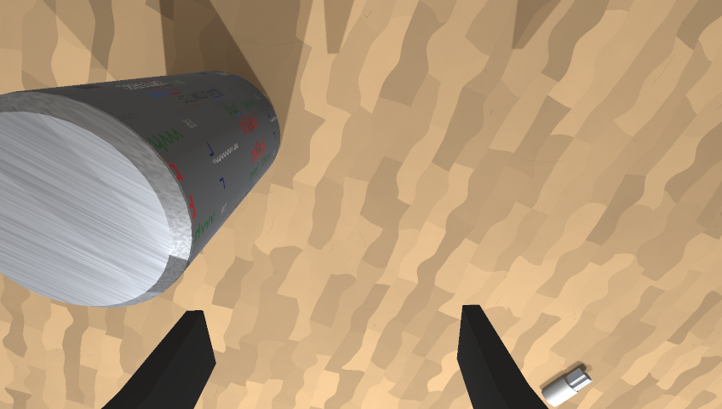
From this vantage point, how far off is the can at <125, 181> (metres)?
0.086 metres.

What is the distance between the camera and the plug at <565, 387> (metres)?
0.278 metres.

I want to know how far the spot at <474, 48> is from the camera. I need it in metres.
0.184 metres.

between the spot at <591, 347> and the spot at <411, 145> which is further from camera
The spot at <591, 347>.

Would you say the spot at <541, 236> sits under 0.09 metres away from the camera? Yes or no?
No.

